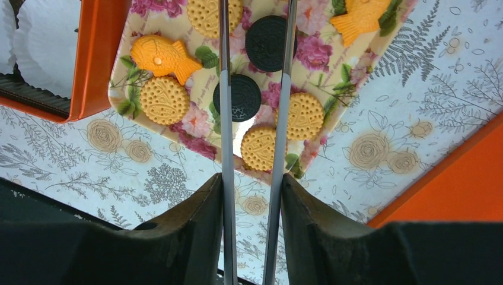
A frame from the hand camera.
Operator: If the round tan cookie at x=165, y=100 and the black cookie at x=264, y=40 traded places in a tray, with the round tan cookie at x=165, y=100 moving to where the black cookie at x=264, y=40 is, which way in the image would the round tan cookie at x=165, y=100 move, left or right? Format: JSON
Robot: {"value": "right"}
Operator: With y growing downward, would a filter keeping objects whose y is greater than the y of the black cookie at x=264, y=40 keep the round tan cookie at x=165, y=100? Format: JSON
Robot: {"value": "yes"}
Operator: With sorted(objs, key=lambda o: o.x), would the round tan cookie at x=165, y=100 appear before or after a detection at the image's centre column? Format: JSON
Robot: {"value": "before"}
